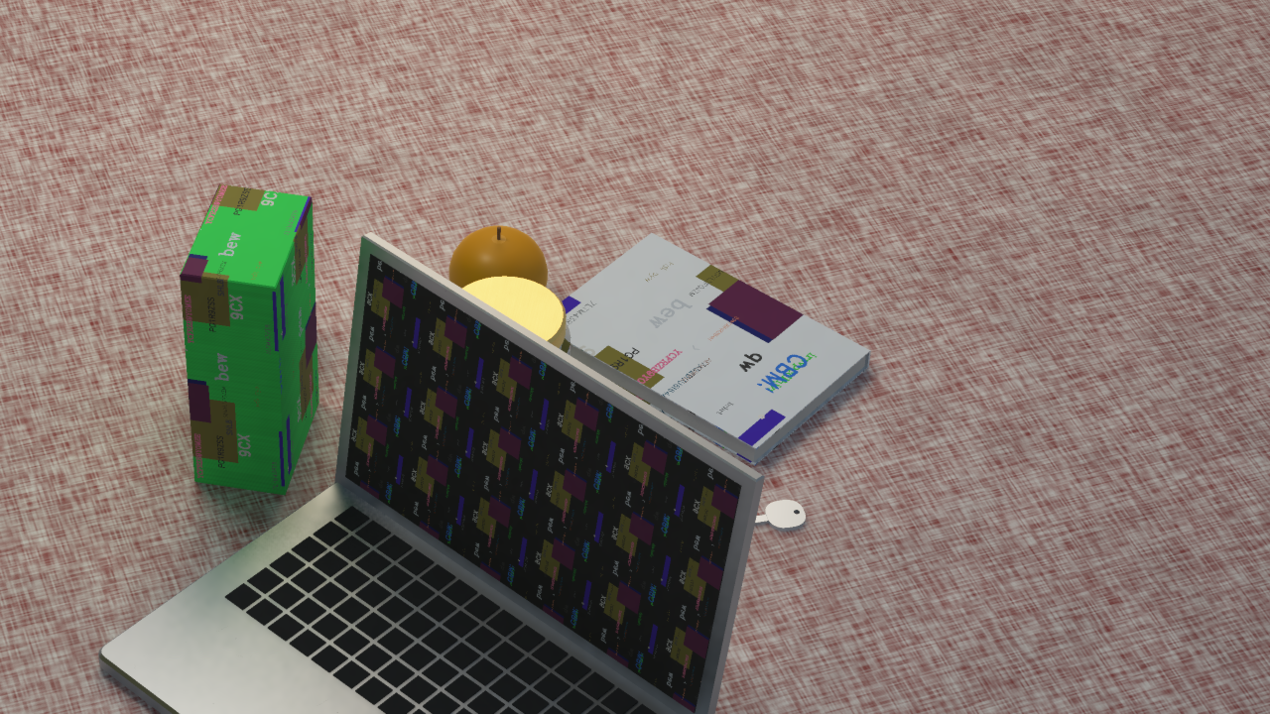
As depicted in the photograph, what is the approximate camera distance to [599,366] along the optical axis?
2085 millimetres

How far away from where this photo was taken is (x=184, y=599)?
74.86 inches

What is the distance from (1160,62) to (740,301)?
0.466 m

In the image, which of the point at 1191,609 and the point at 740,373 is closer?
the point at 1191,609

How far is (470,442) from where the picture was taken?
6.173ft

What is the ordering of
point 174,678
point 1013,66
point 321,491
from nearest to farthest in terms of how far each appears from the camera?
point 174,678 < point 321,491 < point 1013,66

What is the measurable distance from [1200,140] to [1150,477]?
38.1 centimetres

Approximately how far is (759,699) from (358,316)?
13.51 inches

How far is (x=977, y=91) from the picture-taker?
92.61 inches

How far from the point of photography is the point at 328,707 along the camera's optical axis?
1.840 m

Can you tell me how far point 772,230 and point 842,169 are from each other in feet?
0.304

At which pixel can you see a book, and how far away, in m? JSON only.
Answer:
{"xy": [707, 347], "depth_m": 2.093}

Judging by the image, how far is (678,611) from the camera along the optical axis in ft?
5.949

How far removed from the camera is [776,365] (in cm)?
208.2

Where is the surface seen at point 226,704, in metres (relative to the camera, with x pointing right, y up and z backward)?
(-0.245, -0.208, -1.838)

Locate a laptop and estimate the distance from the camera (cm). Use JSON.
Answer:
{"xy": [469, 540], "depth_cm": 191.7}

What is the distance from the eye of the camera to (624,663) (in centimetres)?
186.3

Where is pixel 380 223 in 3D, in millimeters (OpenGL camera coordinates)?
(-183, 96, -2202)

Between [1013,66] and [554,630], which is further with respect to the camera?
[1013,66]
